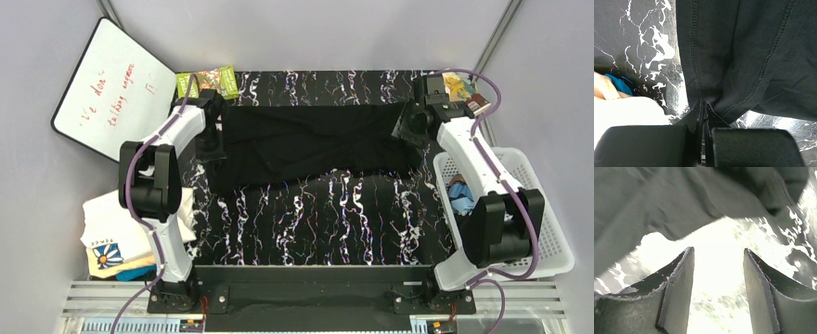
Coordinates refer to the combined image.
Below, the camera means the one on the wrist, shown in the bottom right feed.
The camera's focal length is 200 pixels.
Q: Estimate how far the black t-shirt seen at <645, 173> sits to the left or right of the gripper tips.
A: Left 4 in.
Q: Determine if the end effector, advanced 3 in along its pointing direction, would still be short of the black t-shirt seen at <645, 173>. Yes or no?
A: Yes.
